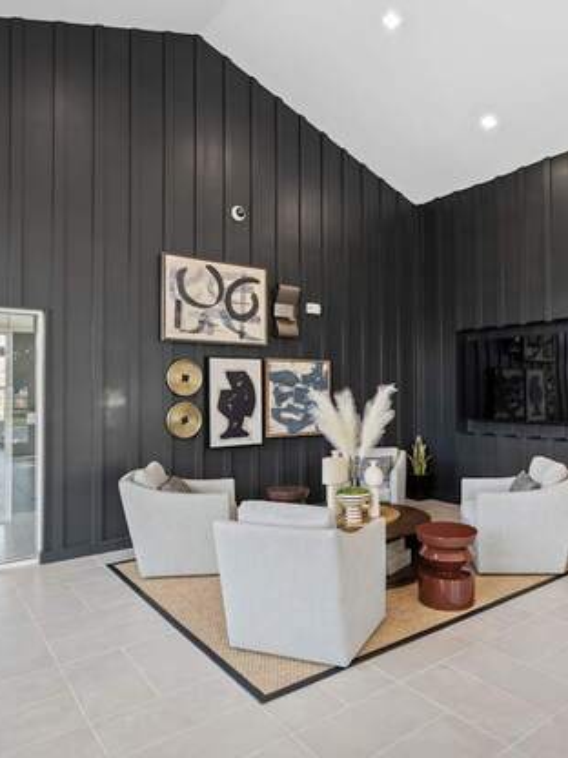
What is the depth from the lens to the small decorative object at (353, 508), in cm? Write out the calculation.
Edge pixels: (353, 486), (353, 529)
Physical span parallel to the image plane ≈ 27.1 cm
Apparent span = 529 - 486 = 43 px
Focal length ≈ 540 px
Depth = focal length × physical span / apparent span = 540 × 27.1 / 43 = 340.3 cm
